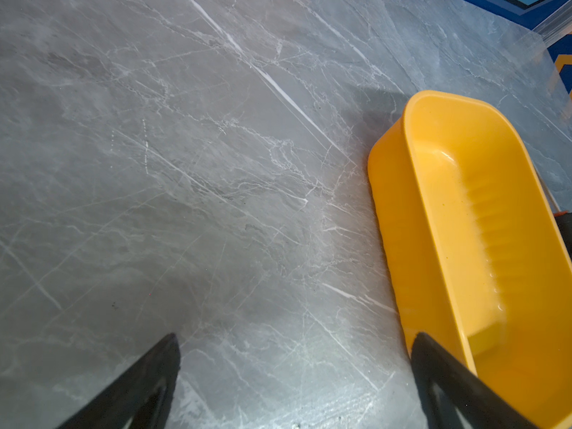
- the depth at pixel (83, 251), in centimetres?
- 15.4 centimeters.
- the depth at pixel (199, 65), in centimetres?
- 21.3 centimeters.
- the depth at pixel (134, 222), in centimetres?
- 16.6 centimeters.
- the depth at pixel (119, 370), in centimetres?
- 14.4 centimeters.
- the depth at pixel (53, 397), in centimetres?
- 13.3 centimeters.
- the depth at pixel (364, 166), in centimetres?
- 24.2 centimeters.
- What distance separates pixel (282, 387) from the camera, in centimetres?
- 16.6 centimeters.
